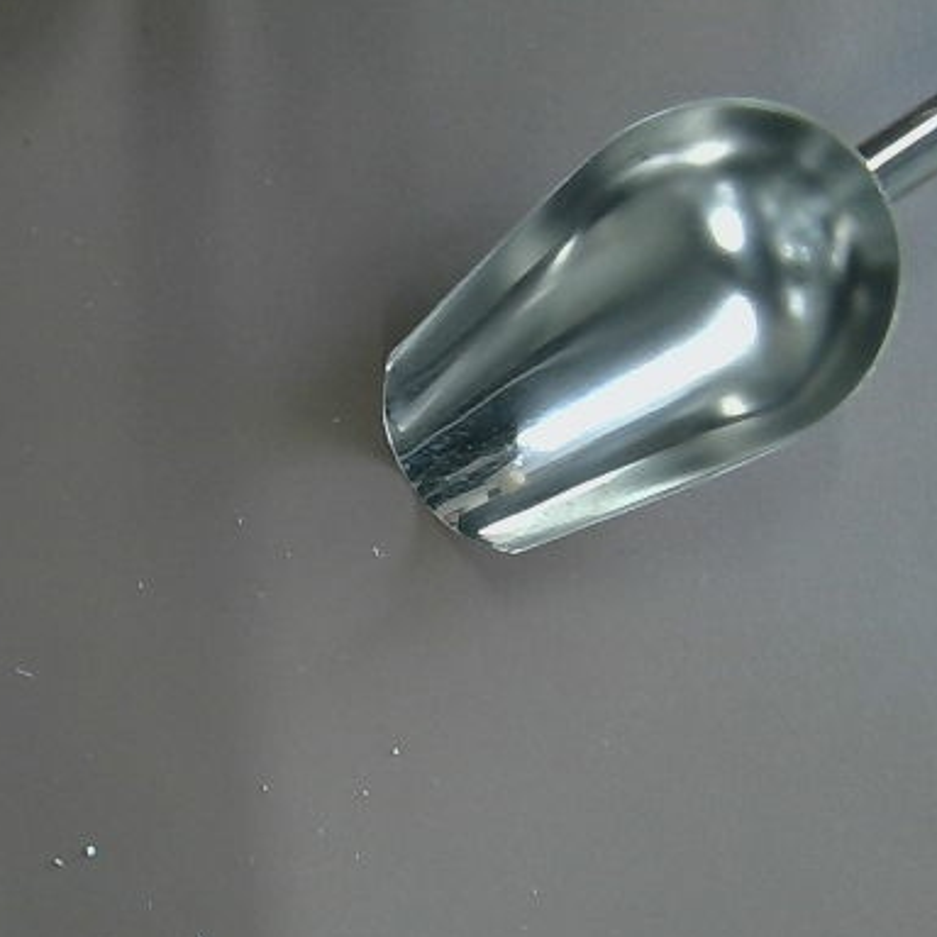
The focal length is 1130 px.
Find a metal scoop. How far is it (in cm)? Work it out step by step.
Position in the image: (684, 308)
Endpoints: (646, 121), (866, 372)
Apparent size = √((866 − 646)² + (372 − 121)²) = 334 px
Actual size ≈ 9.1 cm
Depth = focal length × actual size ÷ apparent size = 1130 × 9.1 ÷ 334 = 30.8 cm
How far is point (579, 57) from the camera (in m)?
0.347
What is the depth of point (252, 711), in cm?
35.6
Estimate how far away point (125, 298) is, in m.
0.356
